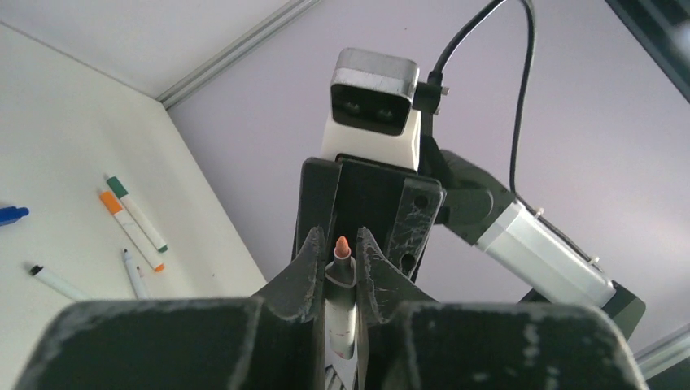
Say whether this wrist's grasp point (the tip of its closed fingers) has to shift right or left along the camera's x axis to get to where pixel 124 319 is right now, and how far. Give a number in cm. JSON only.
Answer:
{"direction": "left", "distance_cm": 2.0}

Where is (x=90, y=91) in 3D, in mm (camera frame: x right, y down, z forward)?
(-416, -171, 562)

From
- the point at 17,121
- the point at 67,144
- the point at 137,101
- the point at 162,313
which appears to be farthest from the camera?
the point at 137,101

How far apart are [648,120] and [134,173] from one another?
979mm

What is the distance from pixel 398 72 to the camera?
0.170 metres

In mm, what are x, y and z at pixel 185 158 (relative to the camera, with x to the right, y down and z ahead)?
(-340, -81, 735)

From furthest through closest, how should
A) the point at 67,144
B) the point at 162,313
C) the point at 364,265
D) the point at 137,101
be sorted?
the point at 137,101
the point at 67,144
the point at 364,265
the point at 162,313

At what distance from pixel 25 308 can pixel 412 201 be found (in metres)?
0.330

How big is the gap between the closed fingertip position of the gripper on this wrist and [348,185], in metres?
0.051

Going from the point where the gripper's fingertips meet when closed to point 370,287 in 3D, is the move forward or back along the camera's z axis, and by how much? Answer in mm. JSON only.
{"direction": "back", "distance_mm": 64}

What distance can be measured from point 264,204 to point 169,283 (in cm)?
35.6

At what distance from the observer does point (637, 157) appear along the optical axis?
2.357 ft

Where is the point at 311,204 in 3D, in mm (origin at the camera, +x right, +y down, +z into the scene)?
(-19, 4, 189)

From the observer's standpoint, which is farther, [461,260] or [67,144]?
[461,260]

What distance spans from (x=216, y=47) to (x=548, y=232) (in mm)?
759

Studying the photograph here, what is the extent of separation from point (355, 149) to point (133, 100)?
0.652m

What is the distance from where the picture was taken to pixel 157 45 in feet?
2.225

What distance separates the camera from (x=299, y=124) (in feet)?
2.626

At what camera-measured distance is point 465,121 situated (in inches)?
29.93

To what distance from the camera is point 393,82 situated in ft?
0.552

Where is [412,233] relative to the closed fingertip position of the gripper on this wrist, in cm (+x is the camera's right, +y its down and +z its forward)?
(3.7, 0.2, 3.7)

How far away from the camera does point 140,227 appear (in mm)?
471

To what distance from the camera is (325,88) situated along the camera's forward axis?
0.798m

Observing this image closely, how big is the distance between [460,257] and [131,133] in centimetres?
67.2

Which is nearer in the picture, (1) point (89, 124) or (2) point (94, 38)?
(1) point (89, 124)

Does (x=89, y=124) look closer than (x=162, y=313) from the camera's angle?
No

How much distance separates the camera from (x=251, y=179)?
80.6cm
